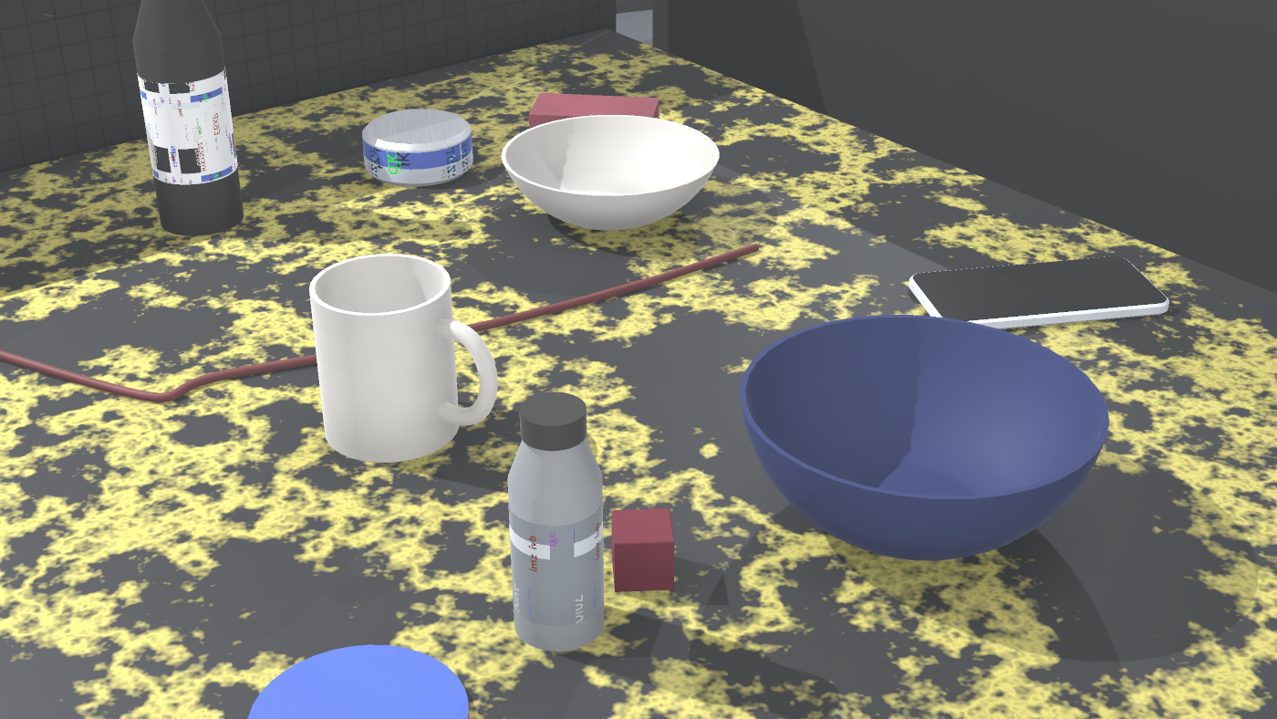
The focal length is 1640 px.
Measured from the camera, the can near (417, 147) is 124.8 centimetres away.
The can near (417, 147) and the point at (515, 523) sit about 56.4 centimetres from each other.
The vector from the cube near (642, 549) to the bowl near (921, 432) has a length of 20.3 centimetres.
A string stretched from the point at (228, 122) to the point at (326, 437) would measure 33.5 centimetres.
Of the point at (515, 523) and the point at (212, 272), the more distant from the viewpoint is the point at (212, 272).
